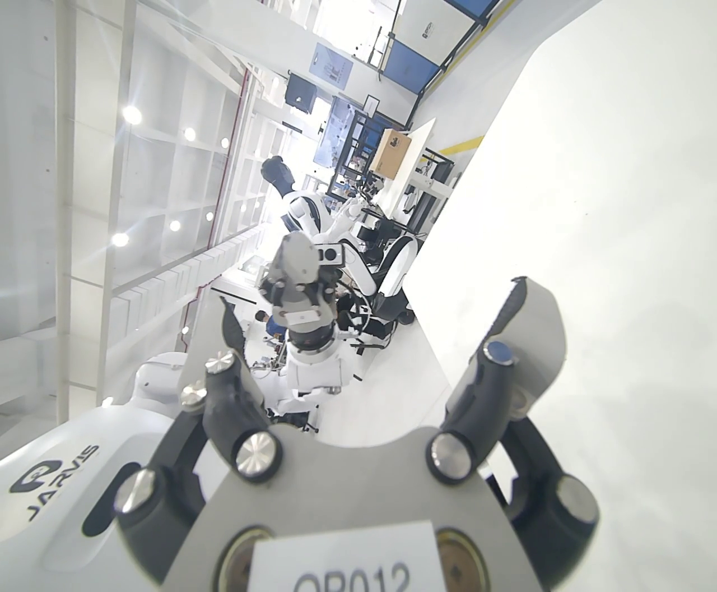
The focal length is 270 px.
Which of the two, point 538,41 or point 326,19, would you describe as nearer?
point 538,41

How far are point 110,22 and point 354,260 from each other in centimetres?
393.7

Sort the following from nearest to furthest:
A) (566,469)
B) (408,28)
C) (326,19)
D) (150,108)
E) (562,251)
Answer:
(566,469), (562,251), (408,28), (150,108), (326,19)

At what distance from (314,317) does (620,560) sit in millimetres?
296

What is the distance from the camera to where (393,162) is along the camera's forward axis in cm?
163.5

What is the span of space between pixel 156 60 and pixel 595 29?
5561 millimetres

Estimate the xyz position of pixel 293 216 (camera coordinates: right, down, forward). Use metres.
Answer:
(-0.419, -0.399, 1.540)

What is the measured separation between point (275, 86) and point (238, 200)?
2.537m

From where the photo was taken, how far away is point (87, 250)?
3.656 metres

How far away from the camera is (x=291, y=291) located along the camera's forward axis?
0.903 feet

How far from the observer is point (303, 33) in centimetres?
362.2

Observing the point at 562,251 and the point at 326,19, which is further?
the point at 326,19

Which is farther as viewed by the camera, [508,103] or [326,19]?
[326,19]

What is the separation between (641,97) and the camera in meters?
0.262

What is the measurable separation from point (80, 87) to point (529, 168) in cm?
483.0

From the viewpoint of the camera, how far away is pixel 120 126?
3150mm

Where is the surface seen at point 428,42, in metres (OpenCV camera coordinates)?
(0.801, -2.942, 3.104)

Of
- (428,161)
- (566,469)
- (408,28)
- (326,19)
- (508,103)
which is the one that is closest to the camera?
(566,469)

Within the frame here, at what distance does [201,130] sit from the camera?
15.625ft

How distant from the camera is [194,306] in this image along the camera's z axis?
567.0 cm

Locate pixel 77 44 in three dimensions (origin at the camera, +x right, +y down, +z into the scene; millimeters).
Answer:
(-3204, -2635, 2712)

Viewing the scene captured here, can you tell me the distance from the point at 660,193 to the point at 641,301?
0.322 feet

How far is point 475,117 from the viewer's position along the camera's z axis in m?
2.190
